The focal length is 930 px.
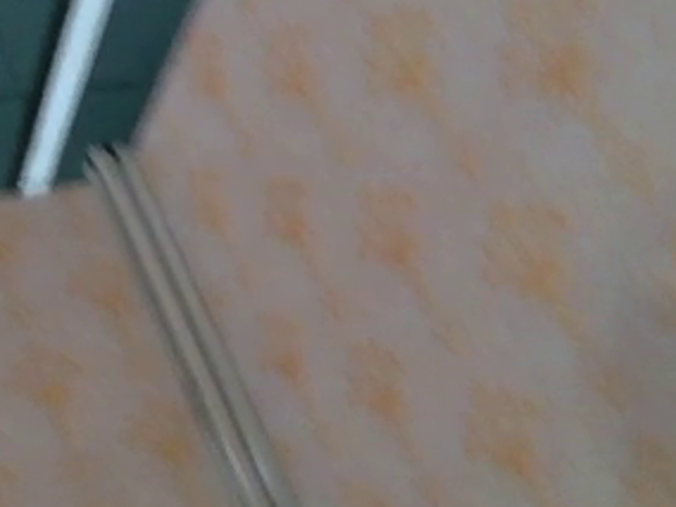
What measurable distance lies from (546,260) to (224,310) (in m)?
0.29

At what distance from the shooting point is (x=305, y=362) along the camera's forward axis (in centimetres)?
60.6

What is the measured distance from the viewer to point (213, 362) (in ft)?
2.19

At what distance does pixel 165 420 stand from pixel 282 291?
5.30 inches

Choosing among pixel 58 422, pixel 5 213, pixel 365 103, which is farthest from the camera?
pixel 5 213

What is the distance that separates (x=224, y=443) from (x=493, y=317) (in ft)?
0.82

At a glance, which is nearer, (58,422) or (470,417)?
(470,417)

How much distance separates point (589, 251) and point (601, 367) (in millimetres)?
52

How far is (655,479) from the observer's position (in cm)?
42.1

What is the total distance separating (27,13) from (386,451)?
245.6 cm

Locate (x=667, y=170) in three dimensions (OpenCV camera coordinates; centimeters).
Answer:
(12.8, -3.3, 39.3)

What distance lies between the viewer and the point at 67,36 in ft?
7.23

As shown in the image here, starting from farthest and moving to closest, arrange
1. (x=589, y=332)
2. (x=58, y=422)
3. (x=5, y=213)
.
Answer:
(x=5, y=213) > (x=58, y=422) > (x=589, y=332)

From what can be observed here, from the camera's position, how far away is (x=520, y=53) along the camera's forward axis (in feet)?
1.44

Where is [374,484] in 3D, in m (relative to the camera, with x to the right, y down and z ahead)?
(0.021, 0.139, 0.571)

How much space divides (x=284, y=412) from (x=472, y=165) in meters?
0.24

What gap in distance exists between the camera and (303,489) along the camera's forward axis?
63.2cm

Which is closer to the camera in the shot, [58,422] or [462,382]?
[462,382]

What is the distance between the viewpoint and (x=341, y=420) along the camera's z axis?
58.9 cm

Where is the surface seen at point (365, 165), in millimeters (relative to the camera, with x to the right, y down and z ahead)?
(13, -49, 532)

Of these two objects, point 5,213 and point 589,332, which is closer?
point 589,332

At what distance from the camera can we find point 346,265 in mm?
560

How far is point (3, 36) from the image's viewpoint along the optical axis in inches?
106.52
